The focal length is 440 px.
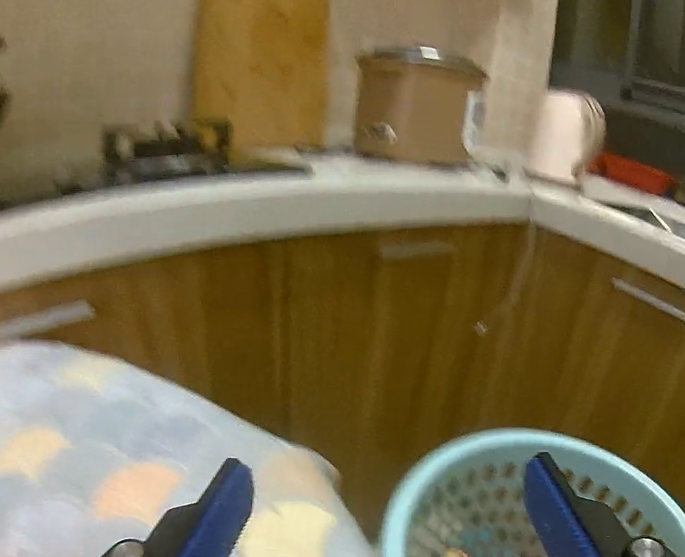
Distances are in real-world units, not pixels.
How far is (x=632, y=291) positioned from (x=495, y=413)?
40.6cm

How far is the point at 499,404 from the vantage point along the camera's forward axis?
82.6cm

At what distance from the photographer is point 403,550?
238mm

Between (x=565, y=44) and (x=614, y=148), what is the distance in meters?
0.42

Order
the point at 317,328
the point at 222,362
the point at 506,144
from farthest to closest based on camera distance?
the point at 506,144 > the point at 317,328 > the point at 222,362

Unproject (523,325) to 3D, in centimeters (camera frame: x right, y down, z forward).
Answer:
(33.5, 8.0, 75.7)

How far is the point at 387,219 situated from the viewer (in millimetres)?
554

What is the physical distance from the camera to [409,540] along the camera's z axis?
0.871 ft

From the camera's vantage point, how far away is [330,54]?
1016 mm

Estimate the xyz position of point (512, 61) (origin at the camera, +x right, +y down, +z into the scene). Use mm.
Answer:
(472, -660, 1105)

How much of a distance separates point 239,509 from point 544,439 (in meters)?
0.34

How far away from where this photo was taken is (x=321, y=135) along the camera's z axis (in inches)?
40.20

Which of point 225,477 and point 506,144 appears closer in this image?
point 225,477

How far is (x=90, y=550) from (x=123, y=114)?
883 mm

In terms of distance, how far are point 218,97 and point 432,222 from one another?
0.57 metres

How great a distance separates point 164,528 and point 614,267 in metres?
0.70

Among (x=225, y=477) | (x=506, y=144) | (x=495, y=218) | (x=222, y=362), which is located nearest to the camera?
(x=225, y=477)

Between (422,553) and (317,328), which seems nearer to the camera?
(422,553)

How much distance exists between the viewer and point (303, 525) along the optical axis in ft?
0.67

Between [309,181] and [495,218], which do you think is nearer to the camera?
[309,181]

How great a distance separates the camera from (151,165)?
0.57 metres

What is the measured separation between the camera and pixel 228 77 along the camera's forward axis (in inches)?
34.07

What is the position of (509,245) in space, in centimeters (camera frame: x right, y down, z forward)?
(29.0, -6.5, 72.8)
